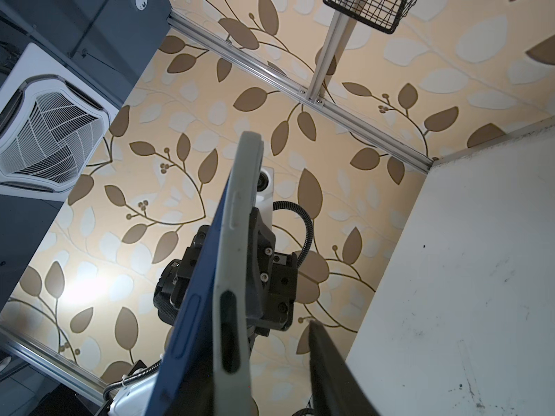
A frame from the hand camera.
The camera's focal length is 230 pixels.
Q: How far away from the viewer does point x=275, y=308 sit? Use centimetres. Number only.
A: 20.8
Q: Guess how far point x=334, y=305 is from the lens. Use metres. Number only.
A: 0.732
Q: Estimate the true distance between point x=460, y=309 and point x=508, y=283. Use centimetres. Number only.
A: 8.4
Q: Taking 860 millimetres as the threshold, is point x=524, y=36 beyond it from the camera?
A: no
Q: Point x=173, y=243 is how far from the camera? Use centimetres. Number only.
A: 70.9
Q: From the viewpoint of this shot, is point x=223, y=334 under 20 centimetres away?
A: yes
